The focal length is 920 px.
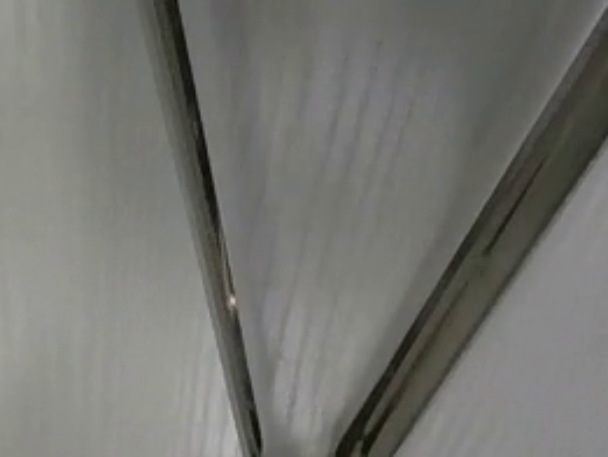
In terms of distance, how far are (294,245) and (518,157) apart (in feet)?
0.152

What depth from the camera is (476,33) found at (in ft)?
0.529

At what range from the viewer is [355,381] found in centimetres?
20.7

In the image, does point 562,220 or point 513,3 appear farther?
point 562,220

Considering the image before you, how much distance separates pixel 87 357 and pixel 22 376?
0.016 m

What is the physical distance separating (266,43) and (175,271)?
5.2cm

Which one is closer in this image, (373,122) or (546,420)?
(373,122)

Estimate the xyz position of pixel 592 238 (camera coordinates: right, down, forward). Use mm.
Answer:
(58, 2, 187)

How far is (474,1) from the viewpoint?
0.517ft

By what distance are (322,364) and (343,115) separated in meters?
0.062

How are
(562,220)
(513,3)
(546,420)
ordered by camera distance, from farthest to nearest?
(546,420) → (562,220) → (513,3)

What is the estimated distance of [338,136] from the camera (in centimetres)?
17.1

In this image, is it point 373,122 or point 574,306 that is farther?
point 574,306

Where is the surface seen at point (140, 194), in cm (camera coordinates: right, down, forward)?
(-3.1, -0.6, 17.6)

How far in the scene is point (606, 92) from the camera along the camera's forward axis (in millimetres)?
168

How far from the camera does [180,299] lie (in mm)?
191

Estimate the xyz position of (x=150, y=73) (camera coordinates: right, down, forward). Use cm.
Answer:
(-2.7, -2.6, 16.2)

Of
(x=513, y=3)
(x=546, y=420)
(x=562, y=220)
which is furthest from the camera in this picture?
(x=546, y=420)

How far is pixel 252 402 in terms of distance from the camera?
210 mm

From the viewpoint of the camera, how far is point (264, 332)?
198 millimetres

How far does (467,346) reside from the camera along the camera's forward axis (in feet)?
0.663

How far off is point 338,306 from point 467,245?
0.097ft

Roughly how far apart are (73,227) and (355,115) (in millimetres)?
59
